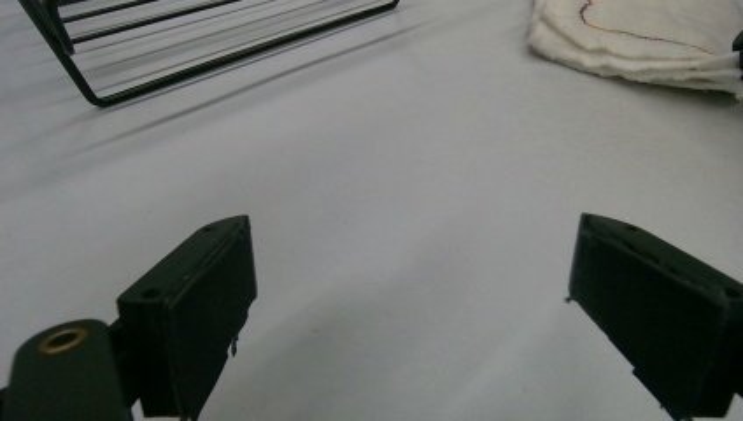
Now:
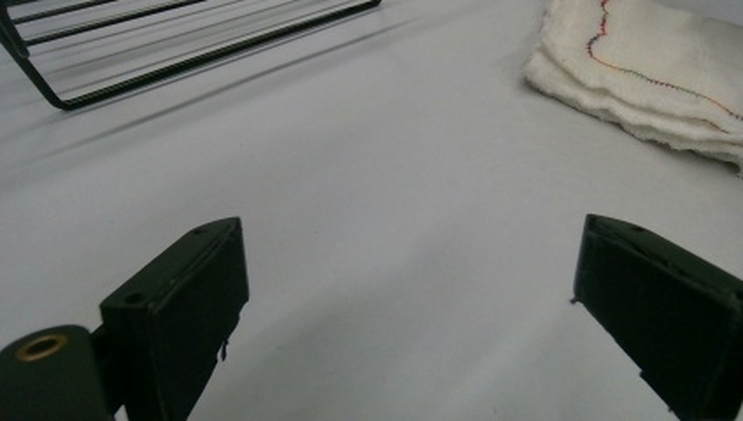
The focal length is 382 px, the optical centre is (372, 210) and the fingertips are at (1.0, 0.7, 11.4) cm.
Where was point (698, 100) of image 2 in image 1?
[686, 48]
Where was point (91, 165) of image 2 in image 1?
[127, 159]
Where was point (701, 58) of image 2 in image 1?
[677, 17]
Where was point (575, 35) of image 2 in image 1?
[568, 6]
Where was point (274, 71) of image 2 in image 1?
[295, 70]
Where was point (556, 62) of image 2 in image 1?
[557, 29]
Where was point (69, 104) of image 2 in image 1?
[105, 100]
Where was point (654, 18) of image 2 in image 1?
out of view
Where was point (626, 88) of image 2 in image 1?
[621, 45]
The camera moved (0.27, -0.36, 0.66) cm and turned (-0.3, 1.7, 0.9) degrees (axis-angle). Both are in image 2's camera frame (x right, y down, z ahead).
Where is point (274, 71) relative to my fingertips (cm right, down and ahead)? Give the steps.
In image 1: (295, 70)
Lens distortion: small
With the camera's turn undone = (295, 70) rotated by (0.3, -1.7, -0.9) degrees = (281, 68)
Shift in x = 281 - 274 = 7 px, too small to triangulate
Estimated depth ≈ 21.0 cm
Right of the camera = (x - centre x) * depth / focal length = (274 - 372) * 21.0 / 382 = -5.4 cm
Down from the camera = (y - centre y) * depth / focal length = (71 - 210) * 21.0 / 382 = -7.6 cm
Offset = (right, down, depth) - fingertips = (-5.4, -7.6, 21.0) - (1.0, 0.7, 11.4) = (-6.4, -8.3, 9.6) cm
Between the fingers? no
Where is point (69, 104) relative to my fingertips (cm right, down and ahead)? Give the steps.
In image 1: (105, 100)
Lens distortion: small
With the camera's turn undone = (105, 100) rotated by (0.3, -1.7, -0.9) degrees = (86, 100)
Shift in x = 86 - 69 = 17 px
Pixels from centre = 86 - 372 = -286 px
Depth = (focal length * move right - pixels from centre * move ahead) / shift = (382 * 0.27 - (-286) * 0.66) / 17 = (103.14 - (-188.76)) / 17 = 291.9 / 17 = 17.2 cm
Right of the camera ≈ -13.8 cm
Down from the camera ≈ -4.9 cm
Offset = (right, down, depth) - fingertips = (-13.8, -4.9, 17.2) - (1.0, 0.7, 11.4) = (-14.8, -5.6, 5.8) cm
Between the fingers? no
